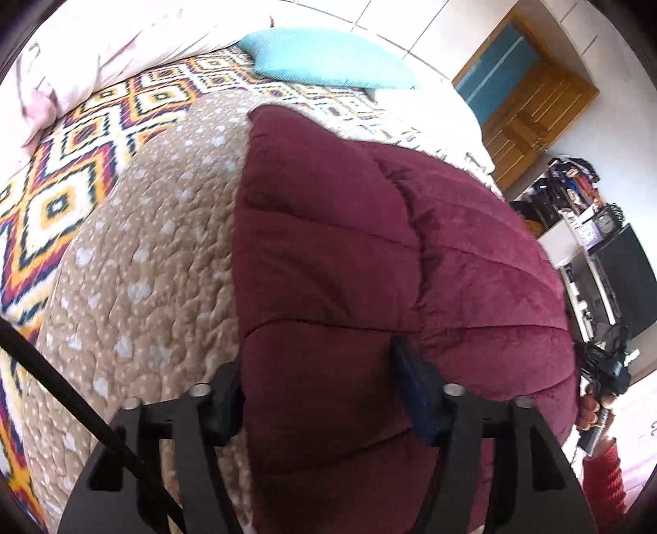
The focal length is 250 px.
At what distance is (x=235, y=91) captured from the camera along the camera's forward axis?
0.32m

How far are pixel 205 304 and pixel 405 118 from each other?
27.89 inches

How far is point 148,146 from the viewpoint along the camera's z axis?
0.19 m

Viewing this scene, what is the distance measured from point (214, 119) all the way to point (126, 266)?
0.23m

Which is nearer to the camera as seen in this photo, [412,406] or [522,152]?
[412,406]

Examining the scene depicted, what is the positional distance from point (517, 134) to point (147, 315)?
10.705 ft

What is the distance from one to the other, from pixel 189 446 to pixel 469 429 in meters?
0.08

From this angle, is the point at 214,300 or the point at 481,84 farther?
the point at 481,84

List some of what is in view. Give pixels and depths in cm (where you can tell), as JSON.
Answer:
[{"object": "large maroon quilted velvet garment", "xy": [370, 255]}, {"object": "beige dotted quilt", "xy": [144, 263], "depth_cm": 14.1}, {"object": "teal pillow", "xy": [329, 58], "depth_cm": 39.2}, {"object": "wooden door", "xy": [530, 103]}, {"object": "diamond-patterned blanket", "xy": [74, 156]}]

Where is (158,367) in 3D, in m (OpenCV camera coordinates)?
(-0.098, 0.055, 0.115)

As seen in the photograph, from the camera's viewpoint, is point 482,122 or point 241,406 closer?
point 241,406

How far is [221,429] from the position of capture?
61 millimetres

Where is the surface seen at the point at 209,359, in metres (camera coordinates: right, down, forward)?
(-0.070, 0.051, 0.133)

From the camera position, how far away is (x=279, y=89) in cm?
40.3

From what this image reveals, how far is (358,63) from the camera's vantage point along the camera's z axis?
42.2 centimetres

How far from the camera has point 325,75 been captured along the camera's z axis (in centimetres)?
42.6

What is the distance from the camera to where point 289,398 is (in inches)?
3.40

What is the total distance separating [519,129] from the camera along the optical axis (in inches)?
72.68
